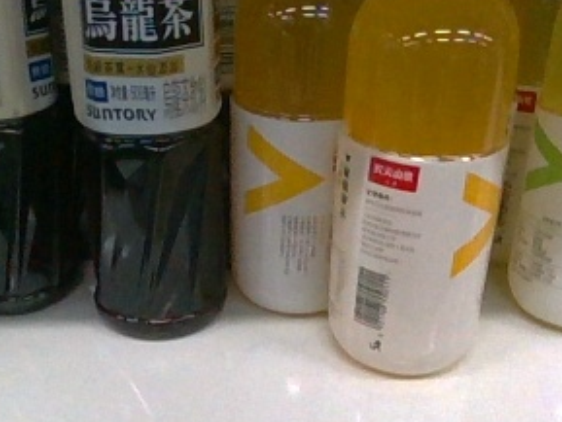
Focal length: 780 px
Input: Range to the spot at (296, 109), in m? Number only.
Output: 0.331
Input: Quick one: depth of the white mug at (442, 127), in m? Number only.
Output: no white mug in this image
